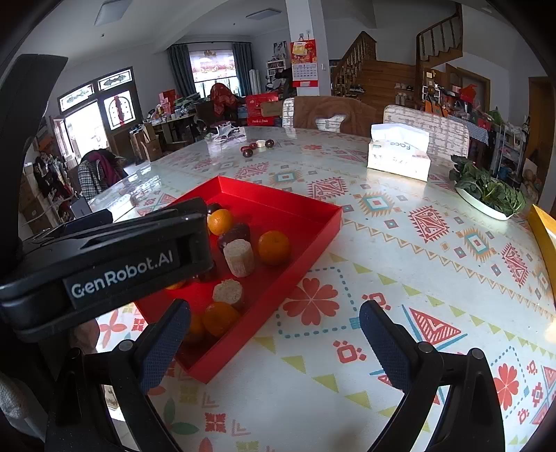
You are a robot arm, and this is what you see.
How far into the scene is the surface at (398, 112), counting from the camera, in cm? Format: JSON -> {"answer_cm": 67.5}
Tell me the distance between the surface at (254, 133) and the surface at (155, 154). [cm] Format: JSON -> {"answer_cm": 382.1}
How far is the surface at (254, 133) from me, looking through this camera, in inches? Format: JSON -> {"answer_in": 31.0}
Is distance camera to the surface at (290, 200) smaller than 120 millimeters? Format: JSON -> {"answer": false}
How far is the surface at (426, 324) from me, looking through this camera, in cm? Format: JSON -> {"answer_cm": 15.3}
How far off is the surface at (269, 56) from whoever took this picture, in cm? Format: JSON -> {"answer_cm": 508.3}
